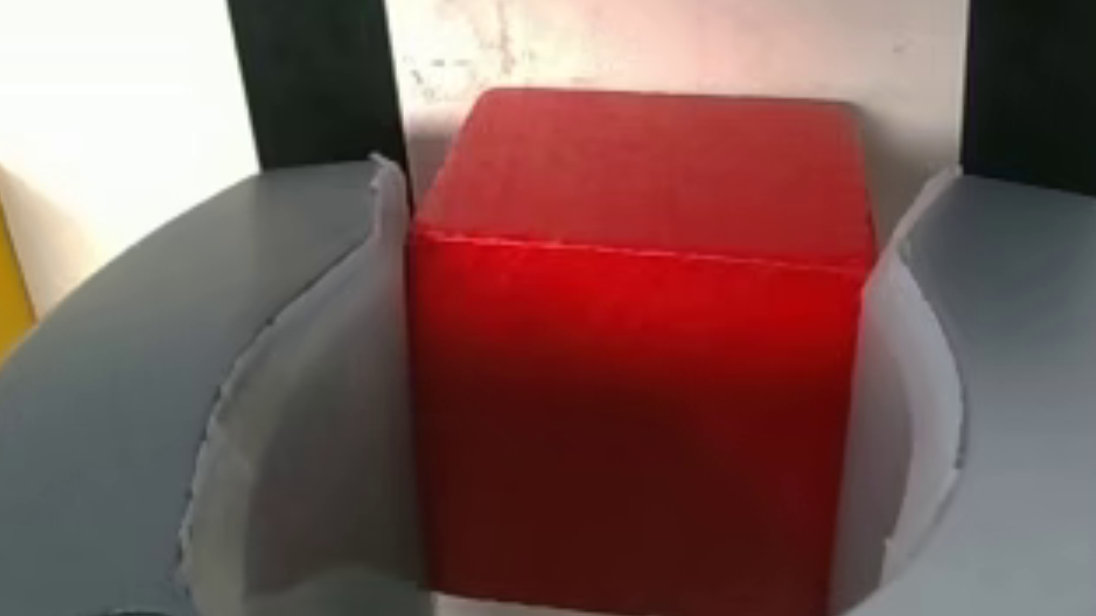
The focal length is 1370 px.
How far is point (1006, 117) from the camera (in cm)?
14.6
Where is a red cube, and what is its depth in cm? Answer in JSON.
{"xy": [639, 267], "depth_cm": 11.3}
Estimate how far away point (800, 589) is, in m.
0.121
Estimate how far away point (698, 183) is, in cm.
12.5
